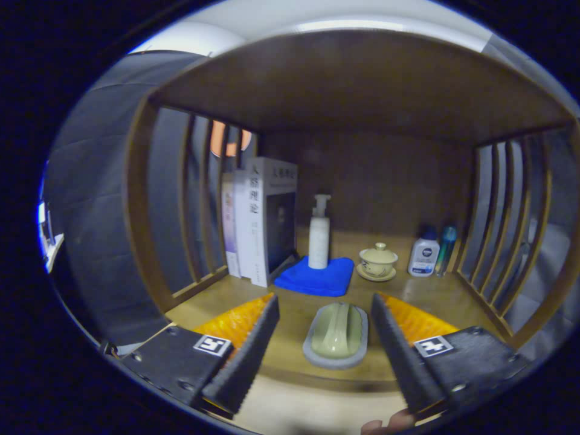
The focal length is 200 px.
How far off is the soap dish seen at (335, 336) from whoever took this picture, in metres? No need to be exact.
0.16
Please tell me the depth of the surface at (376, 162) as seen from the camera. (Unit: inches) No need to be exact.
15
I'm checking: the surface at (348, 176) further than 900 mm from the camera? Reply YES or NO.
NO
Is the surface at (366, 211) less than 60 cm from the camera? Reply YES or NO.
YES
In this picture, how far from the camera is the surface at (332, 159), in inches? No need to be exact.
16
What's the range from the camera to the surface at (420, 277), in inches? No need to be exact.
14
